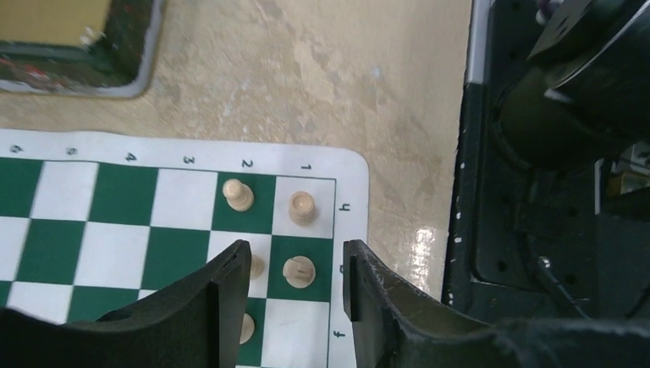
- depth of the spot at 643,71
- That's 0.115 metres.
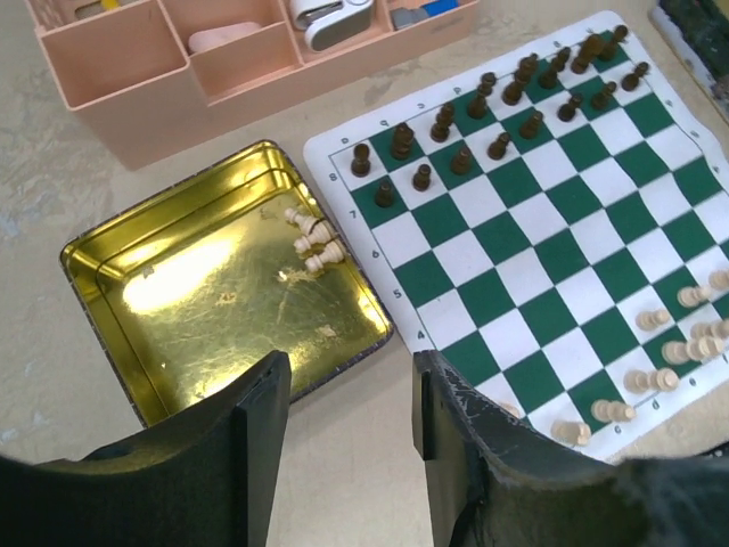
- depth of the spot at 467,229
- That's 0.398 metres.
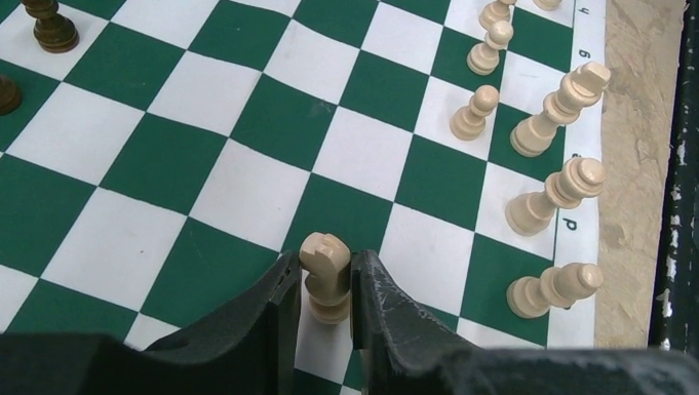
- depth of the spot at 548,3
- That's 0.251 metres.
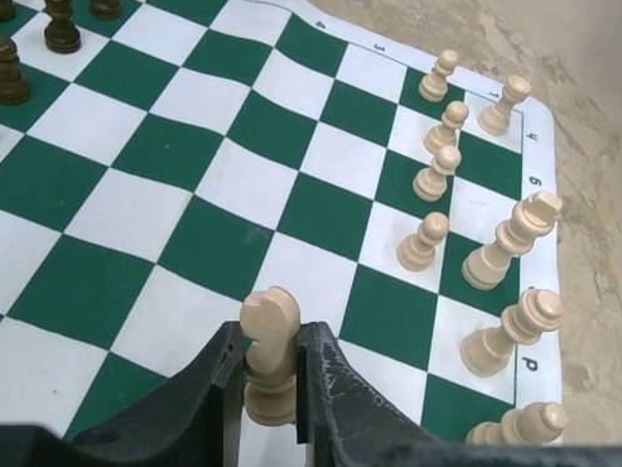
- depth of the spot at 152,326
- That's 0.188 metres.
